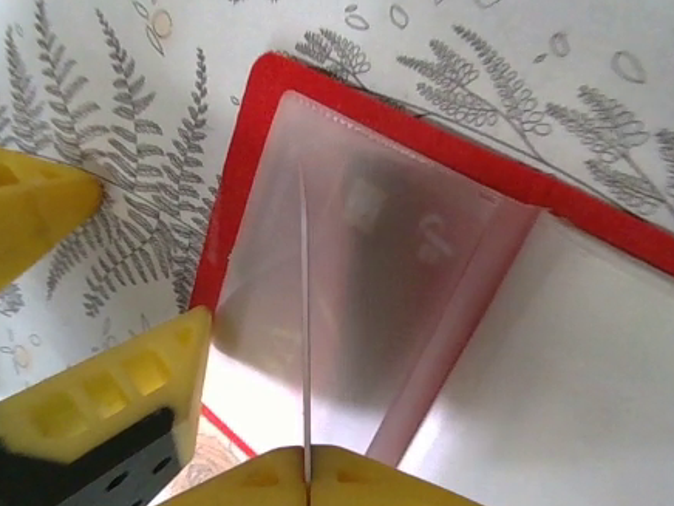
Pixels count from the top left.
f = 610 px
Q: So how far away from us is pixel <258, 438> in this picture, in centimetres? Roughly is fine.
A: 17 centimetres, roughly.
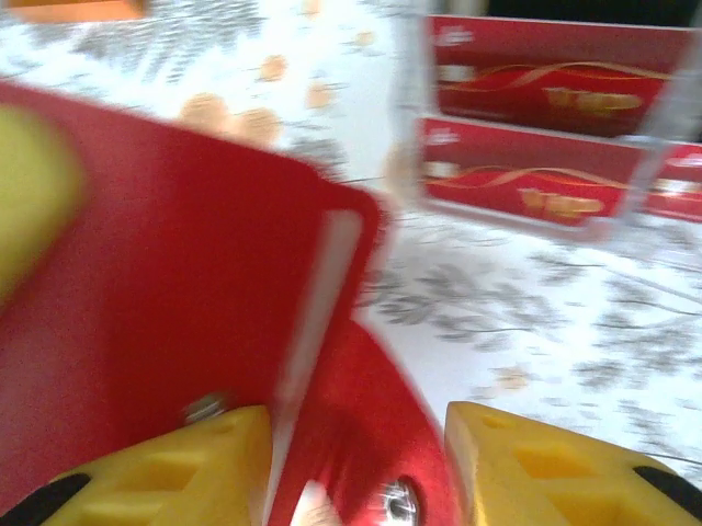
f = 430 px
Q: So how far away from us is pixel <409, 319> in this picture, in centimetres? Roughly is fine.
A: 22 centimetres, roughly.
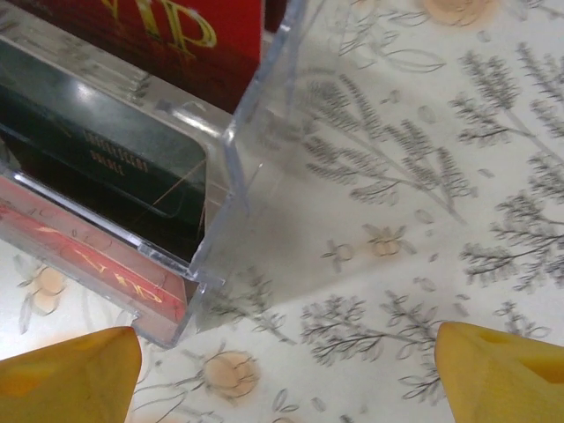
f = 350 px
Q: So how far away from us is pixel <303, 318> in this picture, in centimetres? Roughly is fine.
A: 12 centimetres, roughly.
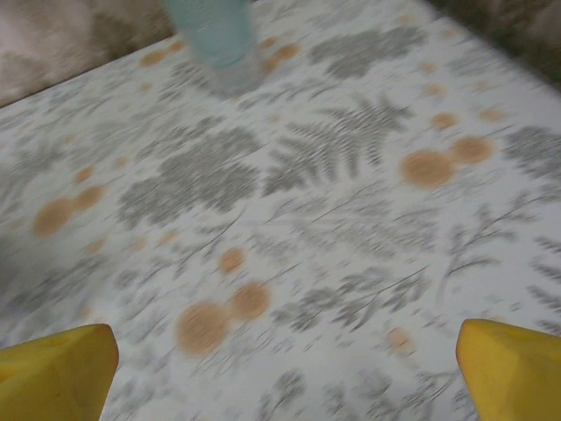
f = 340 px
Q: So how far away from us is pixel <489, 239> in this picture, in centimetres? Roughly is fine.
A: 24 centimetres, roughly.
